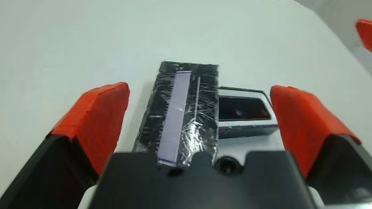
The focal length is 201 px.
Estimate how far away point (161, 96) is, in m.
0.162
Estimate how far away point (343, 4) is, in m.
2.503
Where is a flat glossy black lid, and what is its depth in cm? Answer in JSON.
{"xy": [182, 112], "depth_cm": 15.1}
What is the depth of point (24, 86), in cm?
14.6
